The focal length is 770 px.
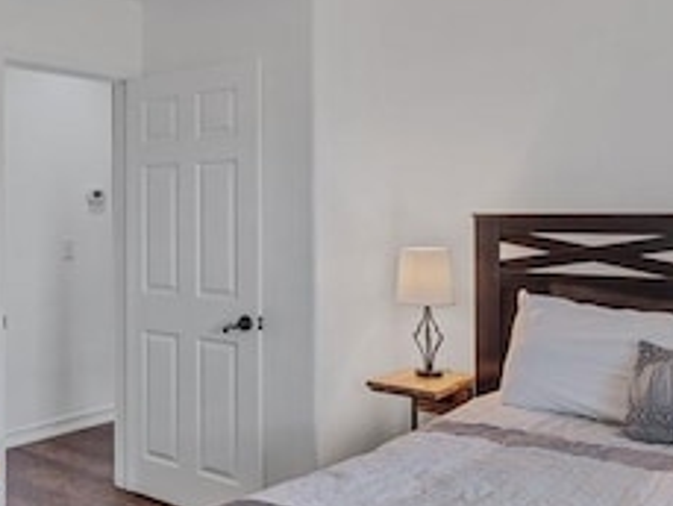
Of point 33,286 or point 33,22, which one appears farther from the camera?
point 33,286

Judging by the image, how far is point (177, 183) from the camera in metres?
3.52

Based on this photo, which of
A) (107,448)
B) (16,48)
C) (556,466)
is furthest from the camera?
(107,448)

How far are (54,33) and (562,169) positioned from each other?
221cm

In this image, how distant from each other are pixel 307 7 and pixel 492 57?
0.91m

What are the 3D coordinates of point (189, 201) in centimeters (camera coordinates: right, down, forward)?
(-68, -24, 350)

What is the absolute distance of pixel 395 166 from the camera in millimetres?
3843

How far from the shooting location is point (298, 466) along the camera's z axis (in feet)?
10.8

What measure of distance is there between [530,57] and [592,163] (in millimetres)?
509

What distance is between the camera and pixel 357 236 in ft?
11.6

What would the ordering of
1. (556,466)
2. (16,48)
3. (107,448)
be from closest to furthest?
(556,466), (16,48), (107,448)

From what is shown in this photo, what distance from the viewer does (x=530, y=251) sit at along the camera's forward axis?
360 cm

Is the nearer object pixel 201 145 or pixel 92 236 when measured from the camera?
pixel 201 145

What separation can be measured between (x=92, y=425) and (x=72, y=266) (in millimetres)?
1028

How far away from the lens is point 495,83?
12.1 feet

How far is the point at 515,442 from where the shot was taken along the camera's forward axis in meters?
2.58

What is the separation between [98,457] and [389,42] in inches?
104

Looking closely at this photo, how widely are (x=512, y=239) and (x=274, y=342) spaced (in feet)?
3.55

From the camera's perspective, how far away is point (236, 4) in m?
3.38

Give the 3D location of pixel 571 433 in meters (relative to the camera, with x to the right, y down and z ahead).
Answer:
(0.67, 0.56, 2.77)

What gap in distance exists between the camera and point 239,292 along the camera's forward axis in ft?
11.1

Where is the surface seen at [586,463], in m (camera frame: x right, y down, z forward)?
(0.62, 0.56, 2.41)
